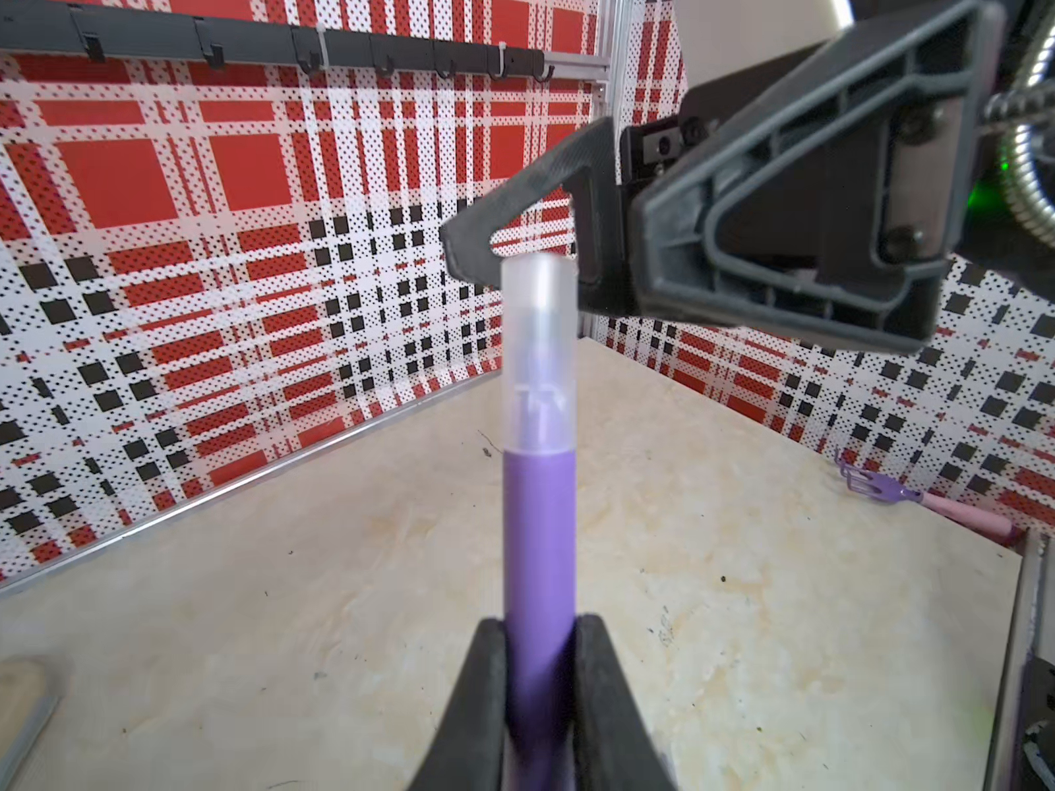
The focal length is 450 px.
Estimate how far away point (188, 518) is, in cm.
52.9
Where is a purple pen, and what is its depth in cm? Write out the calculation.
Location: (541, 275)
Edges: (504, 521), (575, 521)
Size in the image = 575 - 504 = 71 px
Physical size ≈ 1.3 cm
Distance = focal length × physical size / size in the image = 450 × 1.3 / 71 = 8.2 cm
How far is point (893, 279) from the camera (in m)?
0.10
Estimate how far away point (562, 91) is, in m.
0.70
